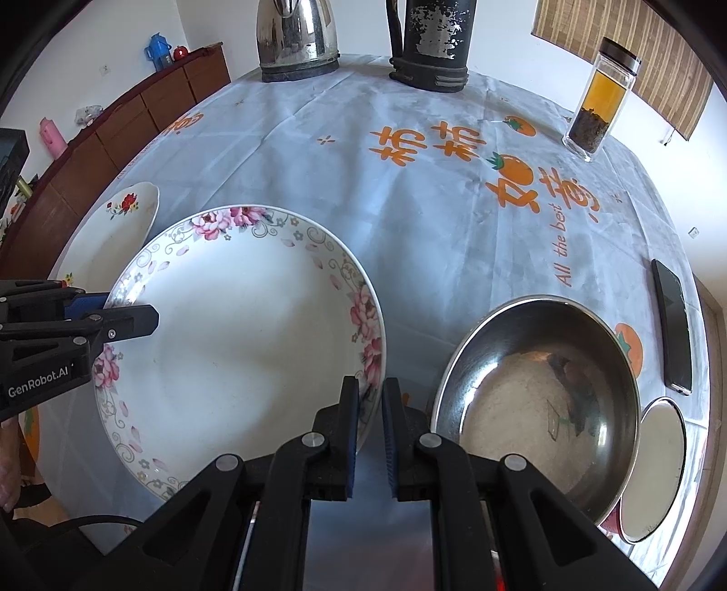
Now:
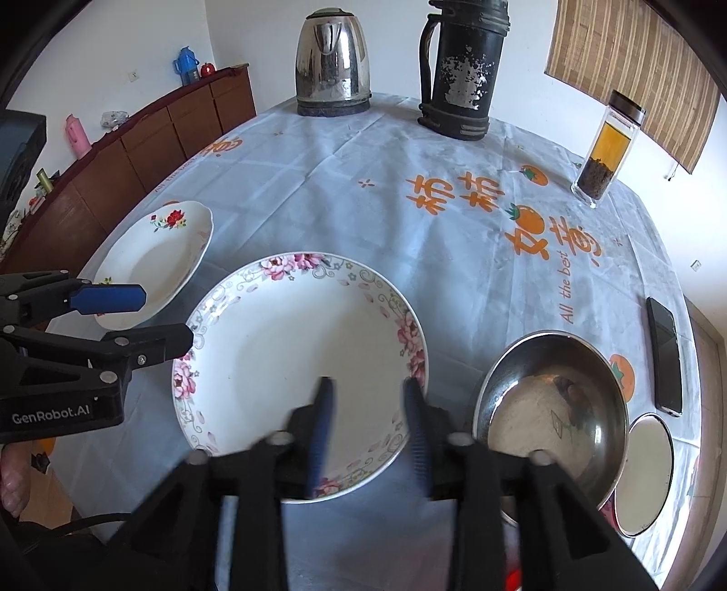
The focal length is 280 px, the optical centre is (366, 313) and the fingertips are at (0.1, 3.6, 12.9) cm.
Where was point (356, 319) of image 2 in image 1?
[302, 290]
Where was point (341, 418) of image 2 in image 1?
[283, 408]
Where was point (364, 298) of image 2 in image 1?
[312, 263]
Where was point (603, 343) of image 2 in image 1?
[606, 309]
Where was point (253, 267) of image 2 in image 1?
[183, 225]
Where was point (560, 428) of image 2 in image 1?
[555, 416]
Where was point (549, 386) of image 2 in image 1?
[540, 364]
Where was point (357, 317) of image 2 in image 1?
[303, 287]
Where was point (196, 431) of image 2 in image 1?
[119, 426]
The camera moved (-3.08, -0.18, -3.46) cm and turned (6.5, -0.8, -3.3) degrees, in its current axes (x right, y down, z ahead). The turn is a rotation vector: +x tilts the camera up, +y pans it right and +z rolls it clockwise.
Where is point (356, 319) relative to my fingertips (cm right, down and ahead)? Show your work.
Match in image 1: (302, 290)
Lens distortion: small
Without the rotation = (302, 290) rotated by (-6.5, 0.8, 3.3) degrees = (307, 318)
Disparity in x = 307 - 356 = -49 px
Pixels from centre = 307 - 366 = -59 px
Depth = (focal length * move right - pixels from centre * move ahead) / disparity = (280 * (-3.08) - (-59) * (-3.46)) / (-49) = (-862.4 - 204.14) / (-49) = -1066.54 / (-49) = 21.8 cm
Right of the camera = (x - centre x) * depth / focal length = (356 - 366) * 21.8 / 280 = -0.8 cm
Down from the camera = (y - centre y) * depth / focal length = (319 - 313) * 21.8 / 280 = 0.5 cm
Offset = (right, down, depth) - fingertips = (-0.8, 0.5, 21.8) - (0.1, 3.6, 12.9) = (-0.9, -3.1, 8.9) cm
Would the fingertips close on that exact spot? no
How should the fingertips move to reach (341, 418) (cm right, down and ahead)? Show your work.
Match in image 1: (283, 408)
Lens distortion: small
Without the rotation = (283, 408) rotated by (-6.5, 0.8, 3.3) degrees = (277, 439)
Disparity in x = 277 - 341 = -64 px
Pixels from centre = 277 - 366 = -89 px
Depth = (focal length * move right - pixels from centre * move ahead) / disparity = (280 * (-3.08) - (-89) * (-3.46)) / (-64) = (-862.4 - 307.94) / (-64) = -1170.34 / (-64) = 18.3 cm
Right of the camera: about -1.8 cm
Down from the camera: about 7.3 cm
Offset = (right, down, depth) - fingertips = (-1.8, 7.3, 18.3) - (0.1, 3.6, 12.9) = (-1.9, 3.7, 5.4) cm
Would the fingertips close on that exact spot? no
